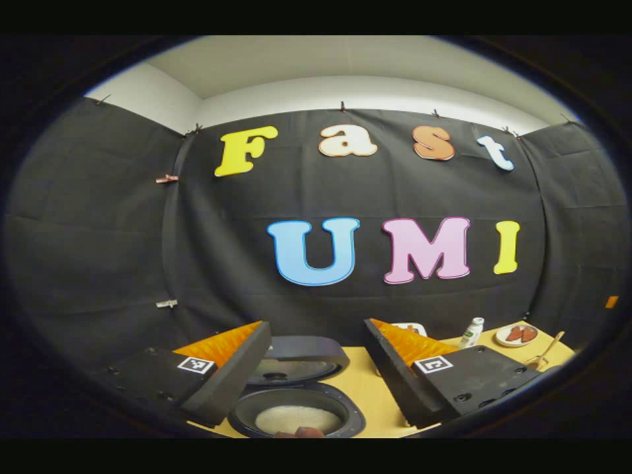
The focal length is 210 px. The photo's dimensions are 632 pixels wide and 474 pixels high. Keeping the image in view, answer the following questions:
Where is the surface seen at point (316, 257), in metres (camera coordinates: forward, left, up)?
(0.753, -0.003, -0.085)

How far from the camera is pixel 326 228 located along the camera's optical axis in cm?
75.1

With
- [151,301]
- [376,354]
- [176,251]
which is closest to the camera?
[376,354]

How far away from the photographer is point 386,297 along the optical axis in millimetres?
718

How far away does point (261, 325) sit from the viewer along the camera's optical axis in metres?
0.134

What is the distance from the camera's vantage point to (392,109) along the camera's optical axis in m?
0.759

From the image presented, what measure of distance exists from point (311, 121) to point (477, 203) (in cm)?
79.7

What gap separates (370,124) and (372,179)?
297mm

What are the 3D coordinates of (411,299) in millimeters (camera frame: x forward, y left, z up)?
(703, -360, -267)

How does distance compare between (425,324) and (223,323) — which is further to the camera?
(223,323)

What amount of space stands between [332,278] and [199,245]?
590 millimetres

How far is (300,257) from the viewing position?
760 millimetres

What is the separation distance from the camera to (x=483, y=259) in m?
0.645

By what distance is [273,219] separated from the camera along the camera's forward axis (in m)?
0.777

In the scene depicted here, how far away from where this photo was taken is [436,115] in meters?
0.702

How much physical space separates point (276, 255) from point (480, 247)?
32.20 inches

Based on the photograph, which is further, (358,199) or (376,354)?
(358,199)

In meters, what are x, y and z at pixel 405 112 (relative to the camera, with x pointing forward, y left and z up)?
(0.720, -0.397, 0.635)

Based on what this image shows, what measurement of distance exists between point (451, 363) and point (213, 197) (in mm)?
939

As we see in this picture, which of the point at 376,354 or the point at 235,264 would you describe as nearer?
the point at 376,354

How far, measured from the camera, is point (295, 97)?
0.837m

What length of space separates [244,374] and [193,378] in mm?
40

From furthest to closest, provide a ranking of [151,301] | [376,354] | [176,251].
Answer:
[176,251]
[151,301]
[376,354]
